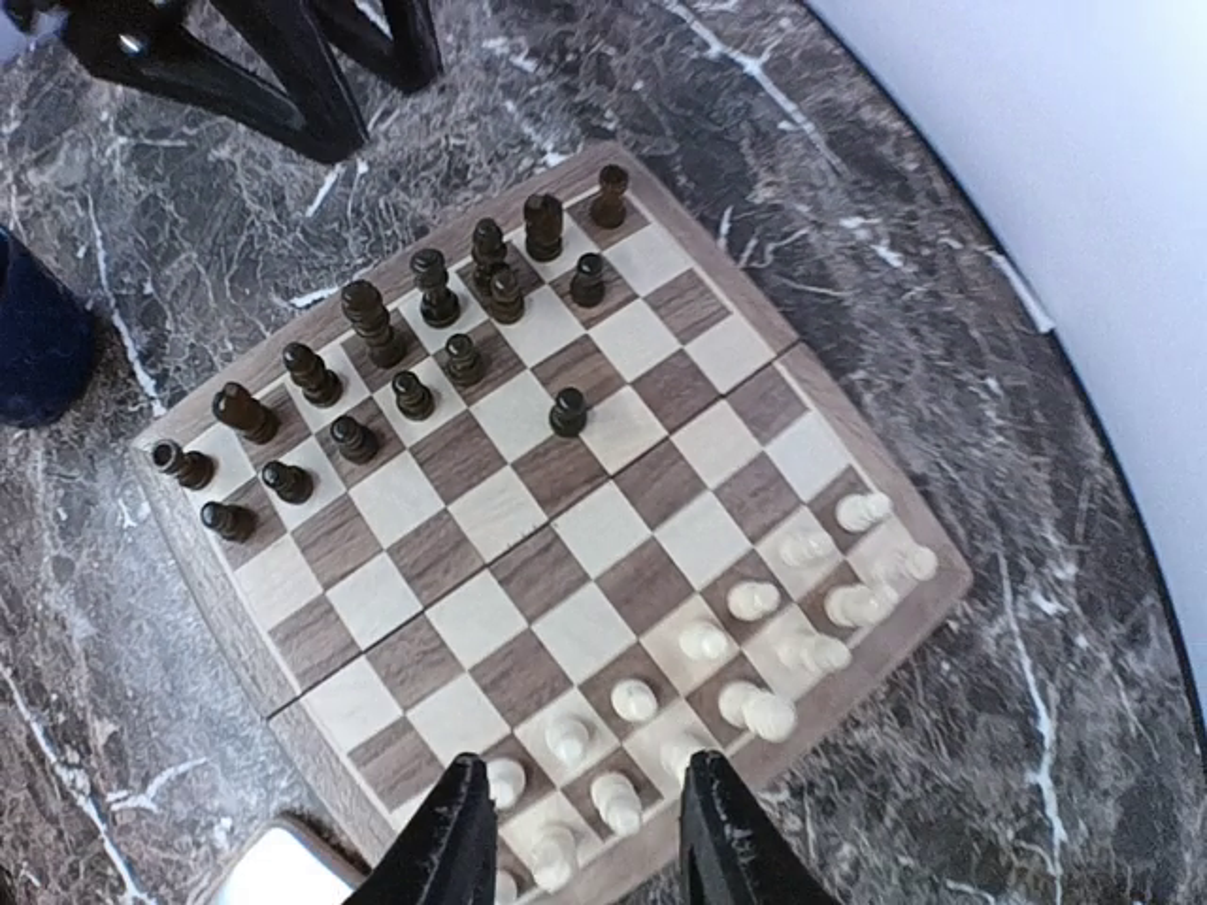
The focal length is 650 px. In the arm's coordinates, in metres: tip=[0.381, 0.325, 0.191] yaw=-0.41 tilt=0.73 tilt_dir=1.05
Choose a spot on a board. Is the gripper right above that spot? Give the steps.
Board: at (462, 589)
Spot straight below the gripper: (551, 696)
Offset right in the image ≈ -0.034 m
Offset up in the image ≈ 0.042 m
Image right, in the arm's axes = (cos(yaw), sin(yaw)) = (cos(-0.41), sin(-0.41)) = (0.917, -0.399)
Image up, in the arm's axes = (-sin(yaw), cos(yaw)) = (0.399, 0.917)
Move = offset right × image right + offset up × image up = -0.034 × (0.917, -0.399) + 0.042 × (0.399, 0.917) = (-0.014, 0.052) m
New position = tip + move = (0.381, 0.325) + (-0.014, 0.052) = (0.367, 0.377) m
Length of the move = √((-0.014)² + 0.052²) = 0.054 m
Lined up (within 0.02 m)? 0.054 ≥ 0.02, so no
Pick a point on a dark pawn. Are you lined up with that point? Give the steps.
Dark pawn: at (191, 470)
Spot straight below the gripper: (551, 696)
Offset right in the image ≈ -0.153 m
Offset up in the image ≈ 0.084 m
Image right, in the arm's axes = (cos(yaw), sin(yaw)) = (cos(-0.41), sin(-0.41)) = (0.917, -0.399)
Image up, in the arm's axes = (-sin(yaw), cos(yaw)) = (0.399, 0.917)
Move = offset right × image right + offset up × image up = -0.153 × (0.917, -0.399) + 0.084 × (0.399, 0.917) = (-0.107, 0.138) m
New position = tip + move = (0.381, 0.325) + (-0.107, 0.138) = (0.274, 0.463) m
Length of the move = √((-0.107)² + 0.138²) = 0.175 m
Lined up (within 0.02 m)? 0.175 ≥ 0.02, so no
